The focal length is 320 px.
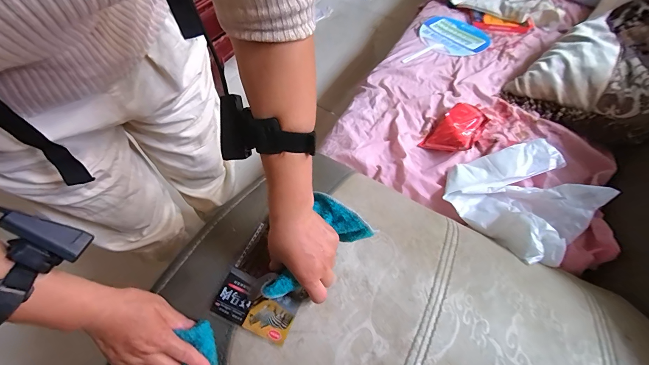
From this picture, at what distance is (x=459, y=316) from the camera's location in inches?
17.01

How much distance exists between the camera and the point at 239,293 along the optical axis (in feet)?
1.346

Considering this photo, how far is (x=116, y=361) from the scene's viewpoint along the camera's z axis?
1.152ft

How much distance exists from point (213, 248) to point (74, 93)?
0.254m

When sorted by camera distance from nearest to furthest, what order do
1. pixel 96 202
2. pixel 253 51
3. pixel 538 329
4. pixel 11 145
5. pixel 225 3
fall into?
pixel 225 3
pixel 253 51
pixel 11 145
pixel 538 329
pixel 96 202

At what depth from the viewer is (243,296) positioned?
0.409 metres

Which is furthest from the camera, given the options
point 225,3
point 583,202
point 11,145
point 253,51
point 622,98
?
point 622,98

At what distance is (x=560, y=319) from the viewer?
468 mm

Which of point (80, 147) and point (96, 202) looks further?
point (96, 202)

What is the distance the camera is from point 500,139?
2.794 feet

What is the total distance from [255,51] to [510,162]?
0.689m

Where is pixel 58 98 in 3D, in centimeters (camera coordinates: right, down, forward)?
(-31.3, -9.9, 36.6)

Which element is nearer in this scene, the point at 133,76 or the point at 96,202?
the point at 133,76

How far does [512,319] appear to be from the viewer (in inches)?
17.68

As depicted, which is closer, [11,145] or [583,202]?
[11,145]

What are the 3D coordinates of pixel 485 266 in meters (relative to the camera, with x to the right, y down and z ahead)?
(0.260, 0.135, 0.513)

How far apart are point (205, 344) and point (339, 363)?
16.4cm

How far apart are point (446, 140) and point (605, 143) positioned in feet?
1.559

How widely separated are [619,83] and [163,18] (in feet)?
3.512

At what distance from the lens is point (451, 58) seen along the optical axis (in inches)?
40.43

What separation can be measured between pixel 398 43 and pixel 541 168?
2.110 ft

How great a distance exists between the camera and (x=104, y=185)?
0.529 metres

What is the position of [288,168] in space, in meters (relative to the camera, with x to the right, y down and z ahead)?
(-0.037, -0.014, 0.321)
